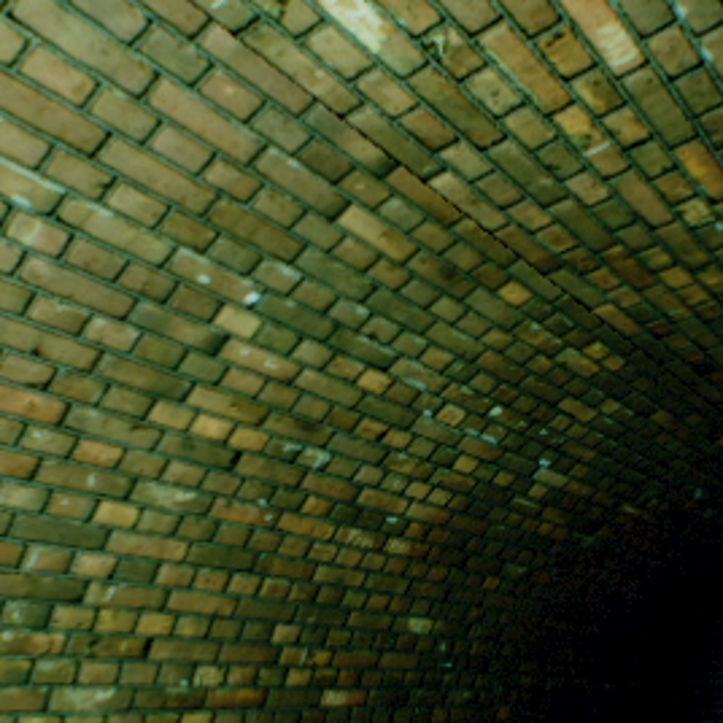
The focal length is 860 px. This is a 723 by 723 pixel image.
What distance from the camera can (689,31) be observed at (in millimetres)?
1878

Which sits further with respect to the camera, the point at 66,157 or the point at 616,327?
the point at 616,327

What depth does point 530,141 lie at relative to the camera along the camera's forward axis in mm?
2181

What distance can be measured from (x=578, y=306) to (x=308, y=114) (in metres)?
1.35

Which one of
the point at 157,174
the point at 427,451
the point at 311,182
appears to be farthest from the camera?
the point at 427,451

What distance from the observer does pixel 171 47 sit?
2014 millimetres

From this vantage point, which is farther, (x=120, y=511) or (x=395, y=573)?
(x=395, y=573)

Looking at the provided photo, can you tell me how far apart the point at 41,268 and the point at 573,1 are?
1.40 metres

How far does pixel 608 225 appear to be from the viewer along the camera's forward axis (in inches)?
98.7

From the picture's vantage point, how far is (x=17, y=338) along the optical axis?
237cm

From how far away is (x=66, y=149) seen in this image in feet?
6.98

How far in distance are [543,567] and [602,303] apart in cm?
212

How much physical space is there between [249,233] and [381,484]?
4.46 feet

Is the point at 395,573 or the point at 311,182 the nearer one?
the point at 311,182

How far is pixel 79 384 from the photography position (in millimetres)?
2536

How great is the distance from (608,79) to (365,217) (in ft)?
2.62

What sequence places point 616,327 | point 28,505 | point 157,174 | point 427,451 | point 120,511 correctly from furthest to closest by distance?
point 427,451
point 616,327
point 120,511
point 28,505
point 157,174

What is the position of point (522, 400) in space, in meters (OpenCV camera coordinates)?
(0.68, 0.18, 3.55)

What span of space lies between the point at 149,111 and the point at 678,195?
1374 millimetres

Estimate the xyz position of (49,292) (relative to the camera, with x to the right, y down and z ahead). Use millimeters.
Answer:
(-779, -152, 2347)

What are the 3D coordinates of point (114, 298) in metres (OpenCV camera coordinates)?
(-0.64, -0.15, 2.44)

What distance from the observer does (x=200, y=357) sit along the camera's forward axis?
8.83 ft

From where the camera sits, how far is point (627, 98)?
80.8 inches
